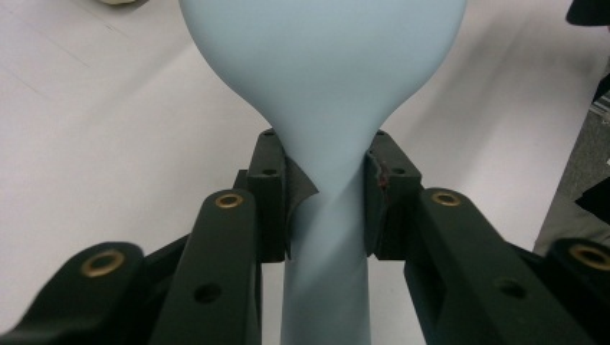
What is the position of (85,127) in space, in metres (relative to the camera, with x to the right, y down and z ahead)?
(-0.126, -0.026, 0.178)

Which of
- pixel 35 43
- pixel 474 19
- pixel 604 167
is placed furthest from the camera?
pixel 604 167

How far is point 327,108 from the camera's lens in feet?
0.245

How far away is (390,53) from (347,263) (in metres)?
0.054

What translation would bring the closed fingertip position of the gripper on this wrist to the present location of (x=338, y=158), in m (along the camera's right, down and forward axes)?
(0.004, 0.001, -0.028)

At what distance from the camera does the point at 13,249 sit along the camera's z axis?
0.152 meters

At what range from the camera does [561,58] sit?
22.4cm

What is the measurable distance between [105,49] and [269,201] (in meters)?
0.193

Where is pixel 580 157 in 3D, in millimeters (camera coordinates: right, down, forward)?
(770, -43, 866)

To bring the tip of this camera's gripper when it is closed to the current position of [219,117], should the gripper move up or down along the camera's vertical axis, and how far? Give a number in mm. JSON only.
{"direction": "up", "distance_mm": 29}

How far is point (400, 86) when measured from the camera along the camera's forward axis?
76 mm

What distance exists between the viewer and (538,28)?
0.234 m

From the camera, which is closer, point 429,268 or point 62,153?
point 429,268

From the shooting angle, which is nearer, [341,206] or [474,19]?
[341,206]

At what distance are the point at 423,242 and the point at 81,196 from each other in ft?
0.568

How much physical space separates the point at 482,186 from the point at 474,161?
1.6cm

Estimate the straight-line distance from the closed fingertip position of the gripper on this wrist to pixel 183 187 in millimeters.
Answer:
95

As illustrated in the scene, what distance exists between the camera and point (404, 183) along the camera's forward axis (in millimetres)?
71

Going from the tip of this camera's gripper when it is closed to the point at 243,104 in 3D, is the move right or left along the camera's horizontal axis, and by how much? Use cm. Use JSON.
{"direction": "left", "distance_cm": 4.2}

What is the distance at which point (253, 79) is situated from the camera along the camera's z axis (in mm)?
72

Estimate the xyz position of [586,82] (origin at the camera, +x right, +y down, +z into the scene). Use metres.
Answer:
(0.197, -0.063, 0.218)

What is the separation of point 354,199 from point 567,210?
0.305m

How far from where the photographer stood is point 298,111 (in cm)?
7.5

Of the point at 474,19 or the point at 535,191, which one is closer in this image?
the point at 535,191

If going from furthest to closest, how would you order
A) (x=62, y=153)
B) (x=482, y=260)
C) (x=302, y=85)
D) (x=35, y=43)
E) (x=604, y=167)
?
(x=604, y=167)
(x=35, y=43)
(x=62, y=153)
(x=302, y=85)
(x=482, y=260)

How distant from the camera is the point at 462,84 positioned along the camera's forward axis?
209 mm

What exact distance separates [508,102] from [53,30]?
30.1 centimetres
